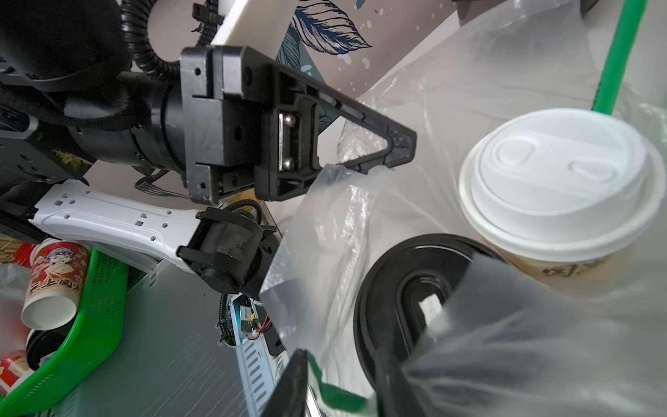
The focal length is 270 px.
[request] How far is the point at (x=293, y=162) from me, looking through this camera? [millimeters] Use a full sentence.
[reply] Relative to the camera, the point at (x=293, y=162) sits at a depth of 154 mm.
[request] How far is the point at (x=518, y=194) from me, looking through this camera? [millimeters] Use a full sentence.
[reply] Relative to the camera, the point at (x=518, y=194) sits at a depth of 130 mm.
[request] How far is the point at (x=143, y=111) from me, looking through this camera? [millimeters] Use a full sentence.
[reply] Relative to the camera, the point at (x=143, y=111) sits at a depth of 163 mm.
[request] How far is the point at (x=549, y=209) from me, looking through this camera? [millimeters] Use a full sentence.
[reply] Relative to the camera, the point at (x=549, y=209) sits at a depth of 118 mm.
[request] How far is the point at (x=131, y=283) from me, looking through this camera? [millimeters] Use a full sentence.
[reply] Relative to the camera, the point at (x=131, y=283) sits at a depth of 658 mm.
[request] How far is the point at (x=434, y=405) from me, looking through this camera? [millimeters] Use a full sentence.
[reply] Relative to the camera, the point at (x=434, y=405) sits at a depth of 141 mm.
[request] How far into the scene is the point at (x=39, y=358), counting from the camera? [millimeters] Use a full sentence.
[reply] From the viewpoint of this photo, the point at (x=39, y=358) is 465 mm away.
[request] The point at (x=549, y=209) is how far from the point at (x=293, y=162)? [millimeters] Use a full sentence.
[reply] The direct distance between the point at (x=293, y=162) and the point at (x=549, y=209) works out to 126 mm.
